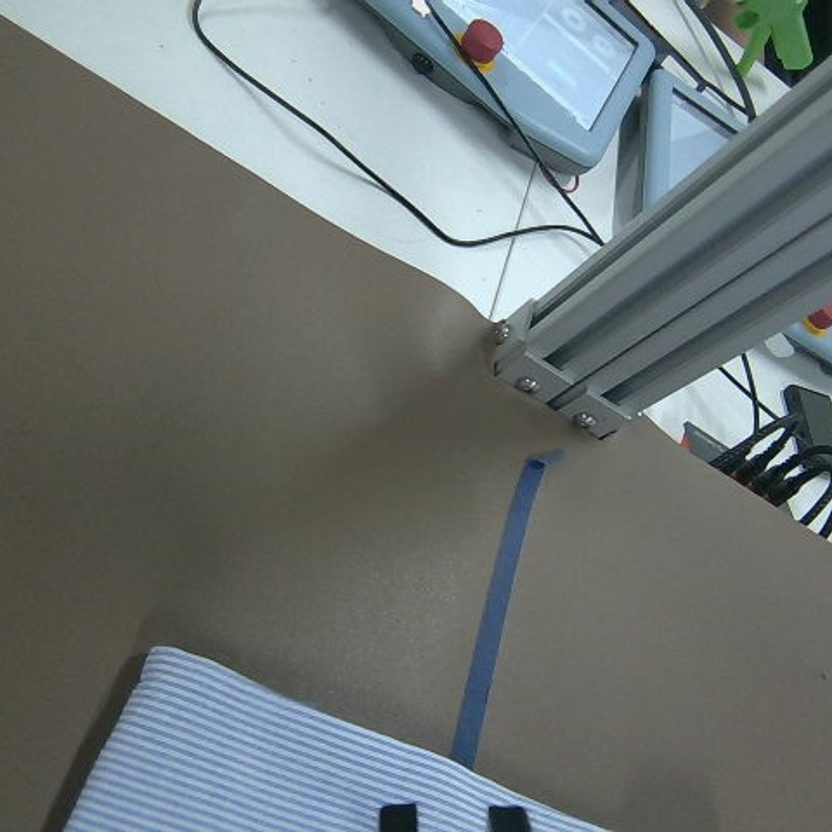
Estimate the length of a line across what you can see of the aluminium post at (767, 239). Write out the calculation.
Actual size: about 6.4 cm
Edge pixels: (706, 164), (821, 305)
Apparent size = sqrt((821 - 706)^2 + (305 - 164)^2) = 182 px
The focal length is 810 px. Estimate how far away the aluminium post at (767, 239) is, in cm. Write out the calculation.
Depth = focal length * actual size / apparent size = 810 * 6.4 / 182 = 28.5 cm
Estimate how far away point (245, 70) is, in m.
0.522
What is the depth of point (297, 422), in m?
0.303
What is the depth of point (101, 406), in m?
0.269
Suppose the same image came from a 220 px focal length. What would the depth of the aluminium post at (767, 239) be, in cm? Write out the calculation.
Depth = focal length * actual size / apparent size = 220 * 6.4 / 182 = 7.7 cm
